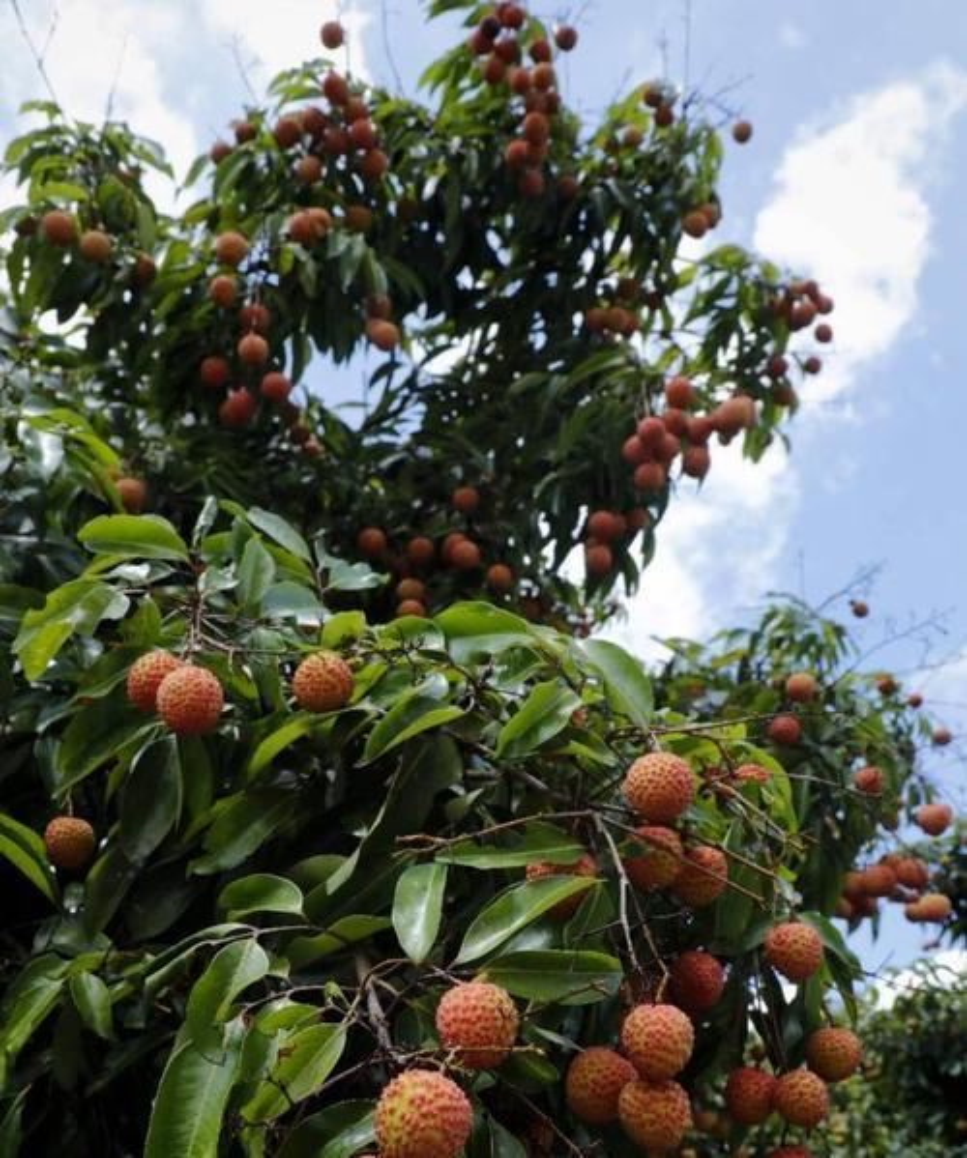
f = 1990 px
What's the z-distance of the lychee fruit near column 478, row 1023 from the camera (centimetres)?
75.1 cm
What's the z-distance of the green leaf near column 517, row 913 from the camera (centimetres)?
82.0 cm
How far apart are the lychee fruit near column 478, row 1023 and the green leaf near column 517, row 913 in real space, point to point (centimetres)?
7.7 cm
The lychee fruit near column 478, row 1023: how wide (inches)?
1.2 in
